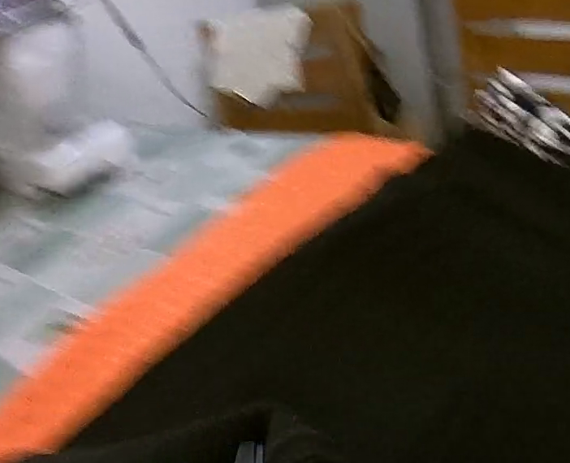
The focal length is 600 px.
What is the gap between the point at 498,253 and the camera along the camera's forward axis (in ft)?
1.429

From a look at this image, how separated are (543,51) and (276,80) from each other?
609 mm

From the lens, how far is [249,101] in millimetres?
1444

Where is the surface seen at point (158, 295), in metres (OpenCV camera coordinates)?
(-0.116, 0.057, 0.545)

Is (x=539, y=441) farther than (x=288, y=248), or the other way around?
(x=288, y=248)

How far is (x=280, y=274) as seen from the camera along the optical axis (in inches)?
19.19

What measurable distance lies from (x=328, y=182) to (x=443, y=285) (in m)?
0.272

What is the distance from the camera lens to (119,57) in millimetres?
1325

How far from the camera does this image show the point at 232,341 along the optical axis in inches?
17.02

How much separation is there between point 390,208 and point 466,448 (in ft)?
0.864

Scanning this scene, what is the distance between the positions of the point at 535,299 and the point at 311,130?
3.421 ft

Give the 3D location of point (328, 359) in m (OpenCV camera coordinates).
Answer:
(0.028, 0.083, 0.388)

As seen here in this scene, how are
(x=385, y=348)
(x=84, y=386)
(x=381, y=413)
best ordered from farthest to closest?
(x=84, y=386) > (x=385, y=348) > (x=381, y=413)

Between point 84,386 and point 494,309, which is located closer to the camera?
point 494,309

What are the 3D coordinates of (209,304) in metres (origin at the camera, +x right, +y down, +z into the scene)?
(-0.062, 0.058, 0.484)

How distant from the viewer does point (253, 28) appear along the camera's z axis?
136.2cm

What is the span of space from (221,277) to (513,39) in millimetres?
906

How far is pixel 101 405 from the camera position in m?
0.404

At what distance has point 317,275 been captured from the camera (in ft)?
1.549

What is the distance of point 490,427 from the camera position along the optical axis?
0.295 m

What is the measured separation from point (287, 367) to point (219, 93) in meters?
1.167

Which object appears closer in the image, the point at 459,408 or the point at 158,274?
the point at 459,408

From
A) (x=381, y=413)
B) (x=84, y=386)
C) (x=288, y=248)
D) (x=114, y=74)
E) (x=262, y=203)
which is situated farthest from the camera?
(x=114, y=74)
